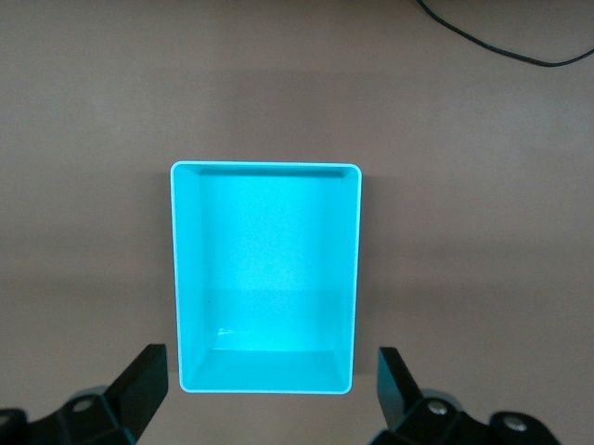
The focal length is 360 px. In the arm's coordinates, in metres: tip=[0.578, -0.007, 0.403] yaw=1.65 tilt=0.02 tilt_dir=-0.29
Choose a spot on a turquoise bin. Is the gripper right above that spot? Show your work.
Turquoise bin: at (266, 231)
Where the gripper would land: (291, 227)
Error right in the image ~ -0.040 m
Error up in the image ~ -0.006 m
Image right, in the arm's axes = (cos(yaw), sin(yaw)) = (cos(1.65), sin(1.65)) = (-0.079, 0.997)
Image up, in the arm's axes = (-sin(yaw), cos(yaw)) = (-0.997, -0.079)
Move = error right * image right + error up * image up = -0.040 * (-0.079, 0.997) + (-0.006) * (-0.997, -0.079) = (0.009, -0.039) m
Goal = tip + move = (0.578, -0.007) + (0.009, -0.039) = (0.587, -0.046) m
Distance to move = sqrt(0.009**2 + (-0.039)**2) = 0.040 m
Lined up (within 0.02 m)? 0.040 >= 0.02, so no
